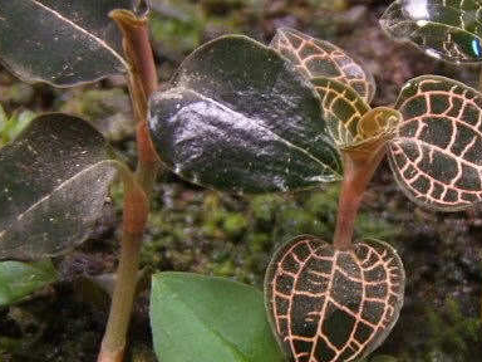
[INFO] 3D dist the heart-shaped leaf at (241, 121) to the plant stem at (342, 239): 4.7 centimeters
[INFO] depth at the plant stem at (342, 239): 28.7 centimeters
[INFO] the heart-shaped leaf at (241, 121) depth: 25.5 centimeters
[INFO] estimated width of the heart-shaped leaf at (241, 121): 3.1 centimeters
